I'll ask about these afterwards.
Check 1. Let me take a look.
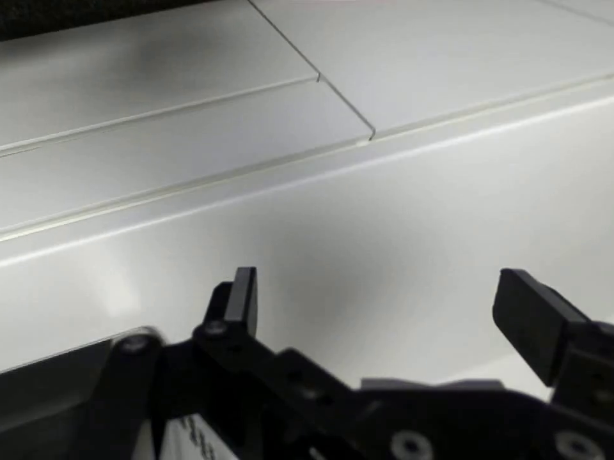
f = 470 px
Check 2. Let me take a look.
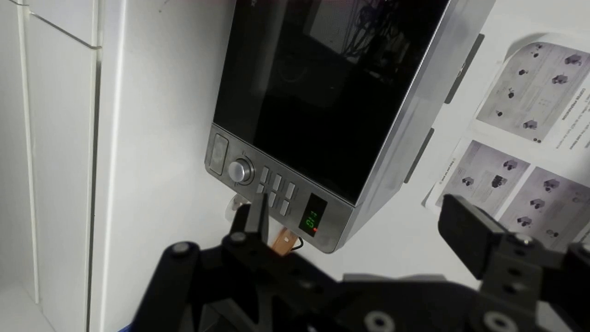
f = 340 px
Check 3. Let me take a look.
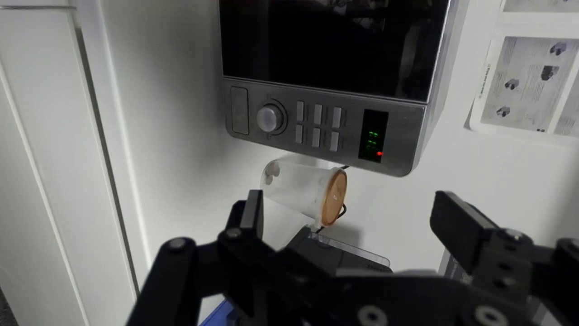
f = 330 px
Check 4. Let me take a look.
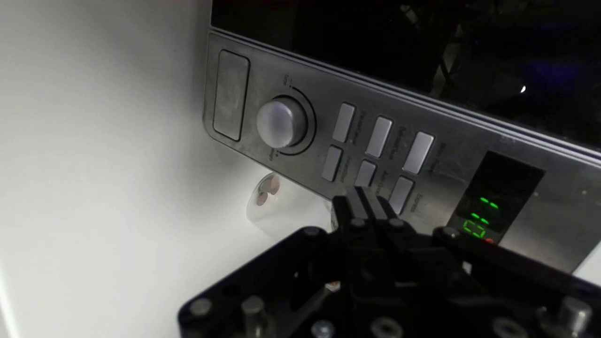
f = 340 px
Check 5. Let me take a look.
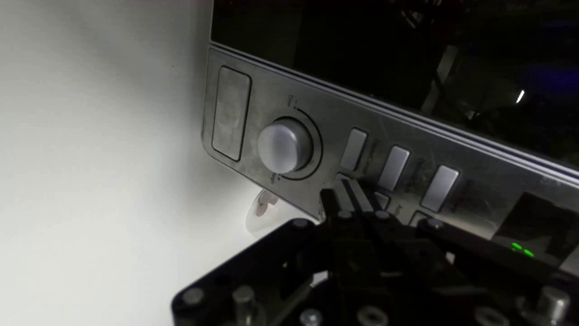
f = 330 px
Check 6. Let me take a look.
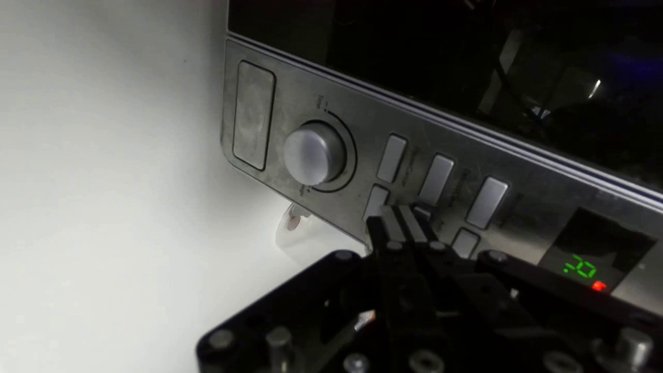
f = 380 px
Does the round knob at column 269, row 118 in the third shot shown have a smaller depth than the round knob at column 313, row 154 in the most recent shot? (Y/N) N
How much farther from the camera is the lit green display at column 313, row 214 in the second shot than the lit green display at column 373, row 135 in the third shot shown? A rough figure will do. 8 cm
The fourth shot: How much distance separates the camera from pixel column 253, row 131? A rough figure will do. 22 cm
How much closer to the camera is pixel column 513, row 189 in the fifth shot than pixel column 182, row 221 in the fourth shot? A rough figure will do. 17 cm
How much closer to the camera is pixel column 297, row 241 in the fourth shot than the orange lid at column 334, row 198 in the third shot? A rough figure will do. 41 cm
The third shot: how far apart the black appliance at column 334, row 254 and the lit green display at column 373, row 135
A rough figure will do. 50 cm
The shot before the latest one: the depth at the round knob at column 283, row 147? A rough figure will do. 17 cm
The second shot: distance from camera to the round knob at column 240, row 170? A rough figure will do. 43 cm
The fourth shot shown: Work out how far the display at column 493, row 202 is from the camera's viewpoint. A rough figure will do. 15 cm
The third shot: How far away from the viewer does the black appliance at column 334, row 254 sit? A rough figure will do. 76 cm
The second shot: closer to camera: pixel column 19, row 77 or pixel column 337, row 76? pixel column 337, row 76
